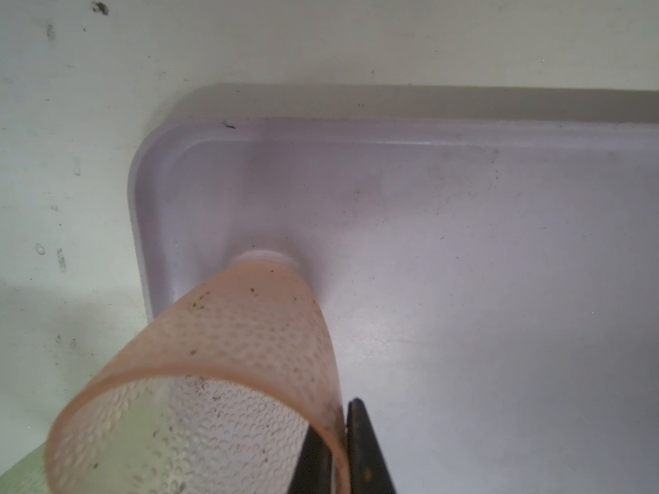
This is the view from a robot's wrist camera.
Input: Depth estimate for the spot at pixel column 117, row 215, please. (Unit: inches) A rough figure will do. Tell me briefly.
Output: Close to 6 inches.
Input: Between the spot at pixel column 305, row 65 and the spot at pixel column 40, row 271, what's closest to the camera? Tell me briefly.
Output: The spot at pixel column 305, row 65 is nearer the lens.
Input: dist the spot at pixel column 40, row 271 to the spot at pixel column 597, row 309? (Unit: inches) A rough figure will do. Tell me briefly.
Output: The distance is about 11 inches.
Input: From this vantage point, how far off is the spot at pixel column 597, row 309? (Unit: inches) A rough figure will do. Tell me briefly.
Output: Depth: 6 inches.
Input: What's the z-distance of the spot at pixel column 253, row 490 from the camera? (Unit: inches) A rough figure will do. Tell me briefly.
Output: It's about 4 inches away.
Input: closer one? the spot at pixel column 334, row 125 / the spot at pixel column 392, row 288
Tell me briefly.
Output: The spot at pixel column 334, row 125 is in front.
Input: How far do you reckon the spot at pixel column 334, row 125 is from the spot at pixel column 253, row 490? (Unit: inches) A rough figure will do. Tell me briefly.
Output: Around 5 inches.
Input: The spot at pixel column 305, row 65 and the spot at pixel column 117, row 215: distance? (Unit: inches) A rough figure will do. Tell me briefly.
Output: The distance is about 4 inches.
